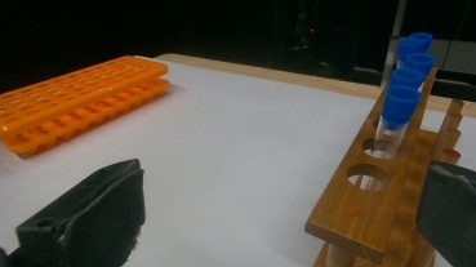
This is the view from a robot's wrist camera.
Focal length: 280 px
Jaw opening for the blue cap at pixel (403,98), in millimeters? Something like 14 mm.
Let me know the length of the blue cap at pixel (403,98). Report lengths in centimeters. About 2.4 cm, I think.
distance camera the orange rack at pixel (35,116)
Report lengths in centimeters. I'd estimate 33.3 cm.
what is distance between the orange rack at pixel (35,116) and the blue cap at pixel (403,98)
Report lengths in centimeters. My estimate is 38.6 cm.
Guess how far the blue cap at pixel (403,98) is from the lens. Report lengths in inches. 6.1 in.
